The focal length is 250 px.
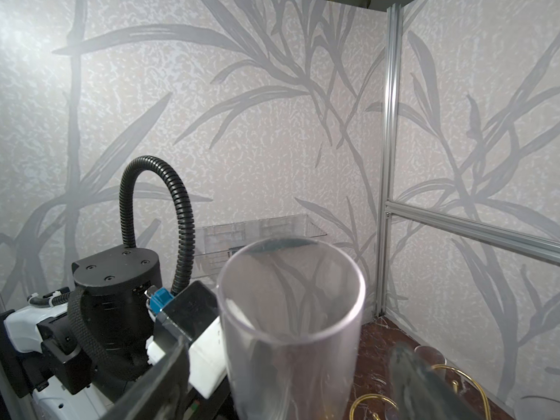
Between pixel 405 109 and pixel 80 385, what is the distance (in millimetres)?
882

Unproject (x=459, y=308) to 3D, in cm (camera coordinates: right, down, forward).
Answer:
(50.4, 25.8, 67.2)

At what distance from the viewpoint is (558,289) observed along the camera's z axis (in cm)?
48.1

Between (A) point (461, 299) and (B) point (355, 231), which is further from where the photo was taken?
(B) point (355, 231)

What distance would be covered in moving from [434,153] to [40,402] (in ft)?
3.07

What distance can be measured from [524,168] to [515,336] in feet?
1.19

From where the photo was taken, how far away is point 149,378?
0.07 meters

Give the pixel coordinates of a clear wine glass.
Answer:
[291,333]

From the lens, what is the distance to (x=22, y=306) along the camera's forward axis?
1.777ft

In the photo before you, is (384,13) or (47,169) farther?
(384,13)

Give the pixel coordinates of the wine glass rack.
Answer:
(366,404)

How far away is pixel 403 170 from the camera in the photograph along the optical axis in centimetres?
78.5

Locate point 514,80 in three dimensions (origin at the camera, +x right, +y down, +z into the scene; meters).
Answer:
(0.491, -0.255, 0.504)

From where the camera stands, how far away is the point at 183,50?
55.7cm

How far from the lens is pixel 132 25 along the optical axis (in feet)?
1.69

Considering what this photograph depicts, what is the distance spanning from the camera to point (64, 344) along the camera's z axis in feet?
0.74

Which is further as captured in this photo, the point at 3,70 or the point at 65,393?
the point at 3,70

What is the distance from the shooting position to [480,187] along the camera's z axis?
58.7 centimetres

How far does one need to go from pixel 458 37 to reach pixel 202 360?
80.8cm
